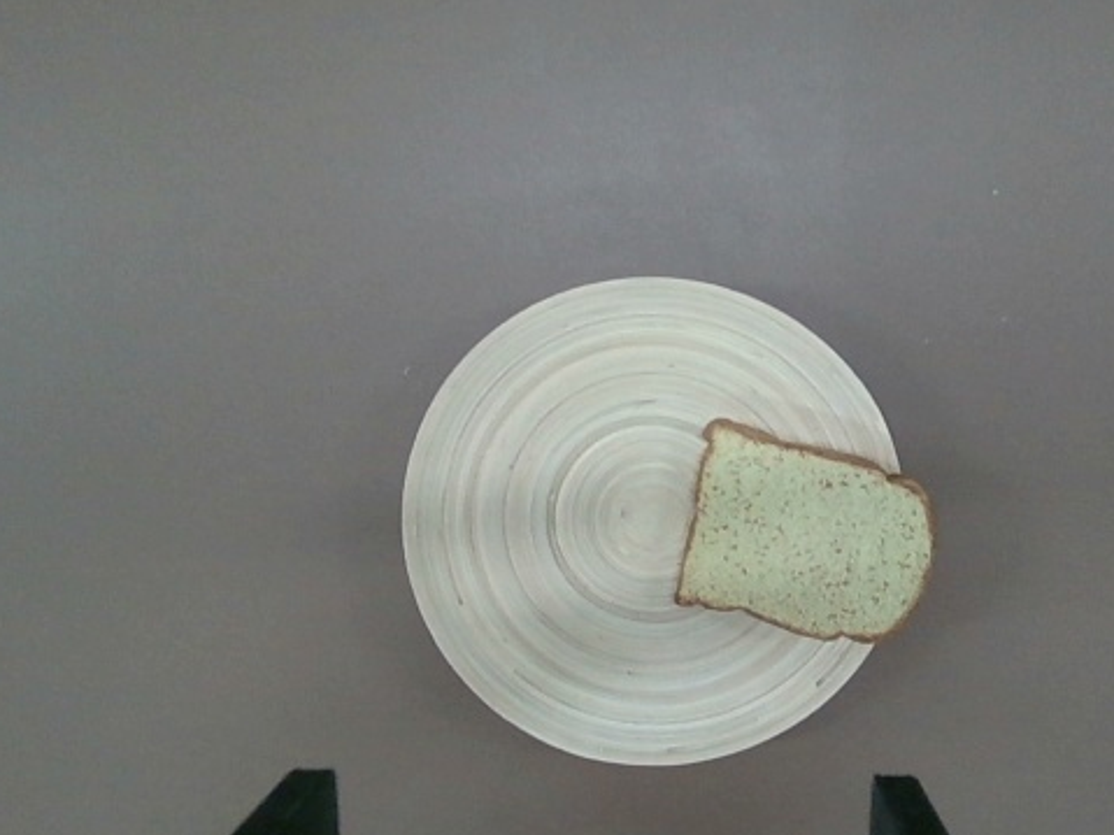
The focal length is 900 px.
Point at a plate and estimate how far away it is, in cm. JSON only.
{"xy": [557, 447], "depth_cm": 55.1}
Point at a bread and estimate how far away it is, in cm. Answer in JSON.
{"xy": [810, 540], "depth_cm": 52.4}
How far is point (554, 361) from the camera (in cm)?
53.0
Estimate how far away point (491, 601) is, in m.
0.559
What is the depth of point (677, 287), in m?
0.511
